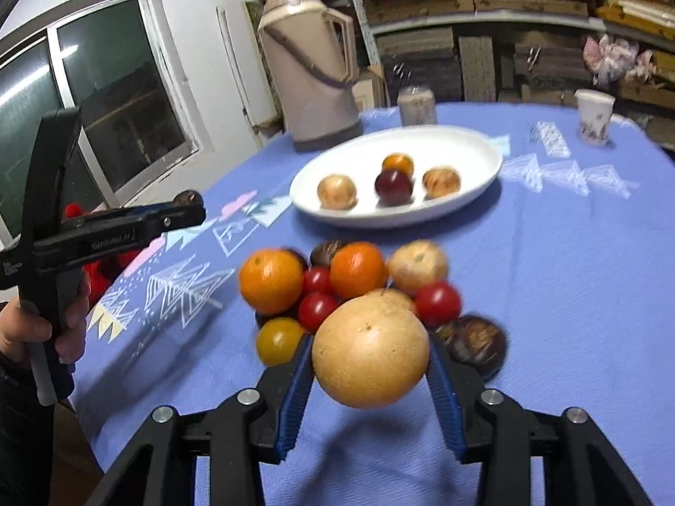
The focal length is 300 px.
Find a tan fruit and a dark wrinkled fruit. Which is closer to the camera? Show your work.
Tan fruit: at (372, 347), depth ≈ 9.6 cm
Dark wrinkled fruit: at (476, 343), depth ≈ 15.4 cm
Compare the depths: 9.6 < 15.4
Closer: tan fruit
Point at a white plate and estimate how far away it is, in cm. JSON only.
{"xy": [465, 150], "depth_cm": 36.0}
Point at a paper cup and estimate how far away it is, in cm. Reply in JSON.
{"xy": [596, 106], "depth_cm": 30.7}
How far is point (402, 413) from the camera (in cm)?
15.3
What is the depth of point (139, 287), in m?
0.333
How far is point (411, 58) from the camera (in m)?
1.174
